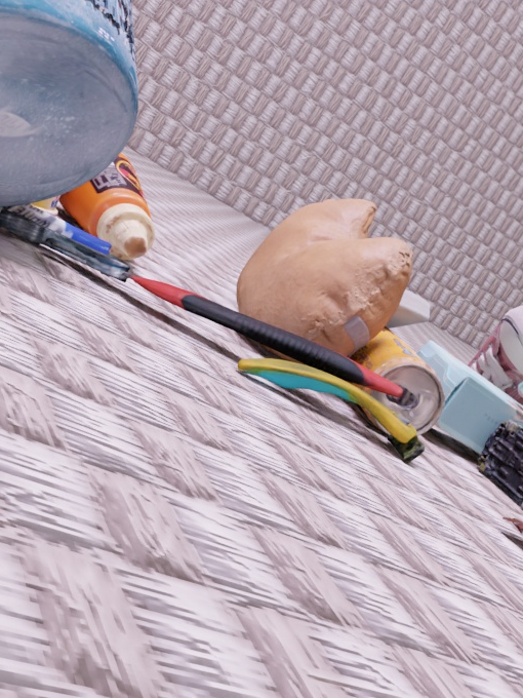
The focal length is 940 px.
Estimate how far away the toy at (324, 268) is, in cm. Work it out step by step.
Opposite edges: (256, 248), (398, 306)
Physical span ~ 12.3 cm
Span in the image = sqrt((398 - 256)**2 + (306 - 248)**2) = 153 px
Distance = focal length * physical span / span in the image = 940 * 12.3 / 153 = 75.6 cm
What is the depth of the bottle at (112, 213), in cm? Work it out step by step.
Opposite edges: (89, 180), (143, 255)
Physical span ~ 7.3 cm
Span in the image = sqrt((143 - 89)**2 + (255 - 180)**2) = 92 px
Distance = focal length * physical span / span in the image = 940 * 7.3 / 92 = 74.6 cm
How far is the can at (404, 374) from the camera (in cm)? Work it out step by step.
Opposite edges: (361, 347), (437, 419)
Physical span ~ 8.0 cm
Span in the image = sqrt((437 - 361)**2 + (419 - 347)**2) = 105 px
Distance = focal length * physical span / span in the image = 940 * 8.0 / 105 = 71.6 cm
